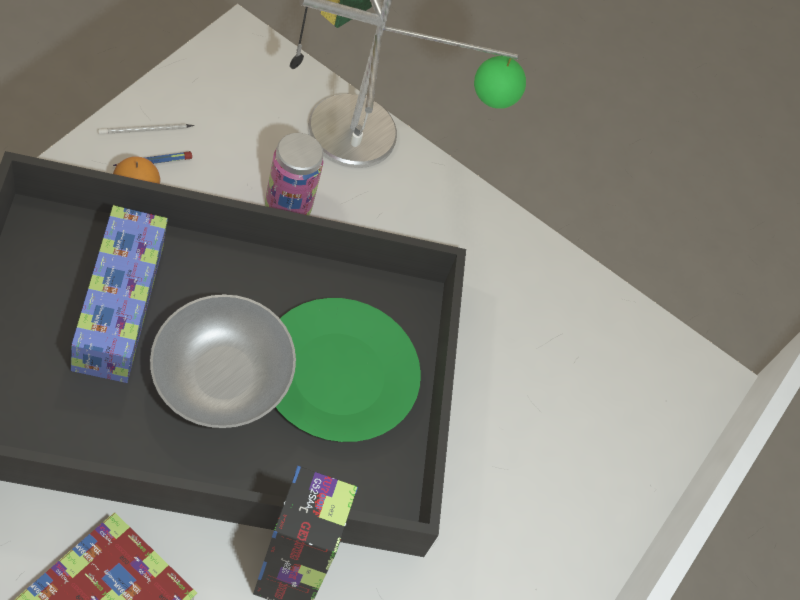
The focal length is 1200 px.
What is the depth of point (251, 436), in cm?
146.1
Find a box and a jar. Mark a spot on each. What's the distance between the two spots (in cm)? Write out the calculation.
Box: at (118, 295), depth ≈ 144.6 cm
Jar: at (295, 174), depth ≈ 154.2 cm
Difference across the image ≈ 25.7 cm
Depth difference = 154.2 − 144.6 = 9.6 cm
Total distance = √(difference across the image² + depth difference²) = √(25.7² + 9.6²) = 27.4 cm
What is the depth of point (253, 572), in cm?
137.8
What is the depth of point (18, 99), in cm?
250.7
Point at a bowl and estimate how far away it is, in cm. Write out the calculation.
Pixel: (222, 361)
Edges: (150, 361), (295, 361)
Size in the image = 295 − 150 = 145 px
Real size ≈ 17.3 cm
Distance = focal length × real size ÷ size in the image = 1200 × 17.3 ÷ 145 = 143.2 cm
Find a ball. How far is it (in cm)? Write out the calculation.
Pixel: (500, 82)
Edges: (500, 56), (500, 108)
Size in the image = 108 − 56 = 52 px
Real size ≈ 6.5 cm
Distance = focal length × real size ÷ size in the image = 1200 × 6.5 ÷ 52 = 150.0 cm
